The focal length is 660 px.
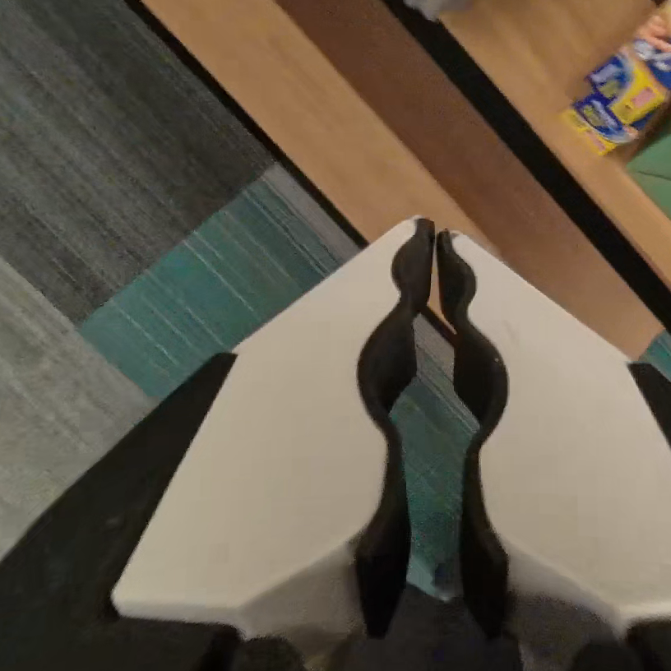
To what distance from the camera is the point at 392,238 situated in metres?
0.125

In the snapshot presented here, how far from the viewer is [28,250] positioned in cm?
115.3

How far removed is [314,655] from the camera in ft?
0.236

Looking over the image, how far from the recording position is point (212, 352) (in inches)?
46.94

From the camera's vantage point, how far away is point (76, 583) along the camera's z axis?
74 mm

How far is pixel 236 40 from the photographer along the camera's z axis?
1.159 metres

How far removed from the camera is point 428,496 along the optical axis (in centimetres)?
123.8
